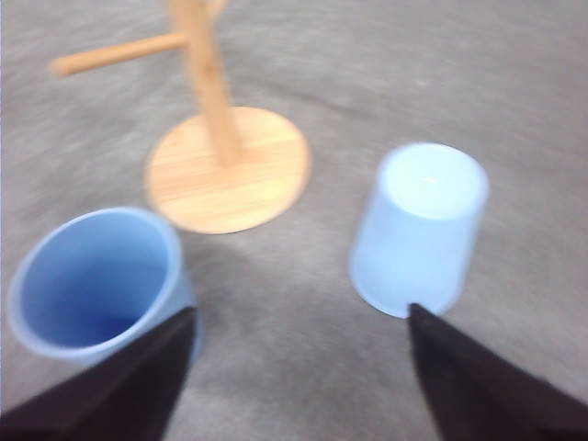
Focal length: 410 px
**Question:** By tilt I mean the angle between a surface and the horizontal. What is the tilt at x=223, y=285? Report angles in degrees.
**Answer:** 0

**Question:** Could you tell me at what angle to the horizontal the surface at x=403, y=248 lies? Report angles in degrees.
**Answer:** 83

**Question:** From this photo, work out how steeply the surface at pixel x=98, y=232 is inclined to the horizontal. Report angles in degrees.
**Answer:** 81

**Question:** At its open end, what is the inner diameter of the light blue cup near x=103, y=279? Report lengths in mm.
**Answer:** 77

